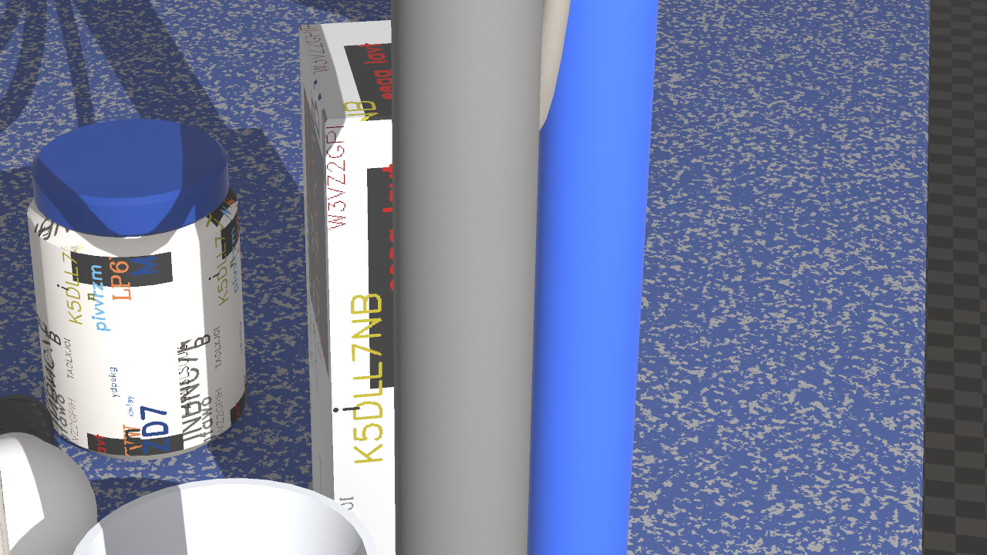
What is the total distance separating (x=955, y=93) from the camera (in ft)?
9.43

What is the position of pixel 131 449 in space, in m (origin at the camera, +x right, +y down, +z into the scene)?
(-0.130, 0.062, 0.766)

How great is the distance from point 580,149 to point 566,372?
6.5 centimetres

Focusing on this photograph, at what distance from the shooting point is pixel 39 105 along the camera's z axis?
1.04 metres

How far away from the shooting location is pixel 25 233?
929mm

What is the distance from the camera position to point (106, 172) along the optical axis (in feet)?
2.43

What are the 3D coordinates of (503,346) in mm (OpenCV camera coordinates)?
(2, 11, 332)

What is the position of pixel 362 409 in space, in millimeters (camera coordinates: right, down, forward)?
(-38, 38, 618)

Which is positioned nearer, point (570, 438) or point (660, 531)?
point (570, 438)

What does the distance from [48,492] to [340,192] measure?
166mm

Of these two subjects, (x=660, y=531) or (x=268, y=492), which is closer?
(x=268, y=492)

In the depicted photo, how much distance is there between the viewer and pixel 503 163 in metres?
0.32

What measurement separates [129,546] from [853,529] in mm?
271

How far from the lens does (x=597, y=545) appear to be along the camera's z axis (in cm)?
58.5

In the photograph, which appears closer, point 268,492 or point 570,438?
point 570,438

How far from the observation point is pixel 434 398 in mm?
335

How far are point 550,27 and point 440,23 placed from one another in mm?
119

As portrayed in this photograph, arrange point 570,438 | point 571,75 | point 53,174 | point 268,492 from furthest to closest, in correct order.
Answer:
1. point 53,174
2. point 268,492
3. point 570,438
4. point 571,75

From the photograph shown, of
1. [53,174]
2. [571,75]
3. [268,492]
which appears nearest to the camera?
[571,75]

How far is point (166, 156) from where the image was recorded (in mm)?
752

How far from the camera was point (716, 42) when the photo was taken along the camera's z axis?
113.0cm

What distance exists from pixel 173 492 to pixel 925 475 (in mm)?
1556

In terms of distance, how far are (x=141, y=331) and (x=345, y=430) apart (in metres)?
0.15
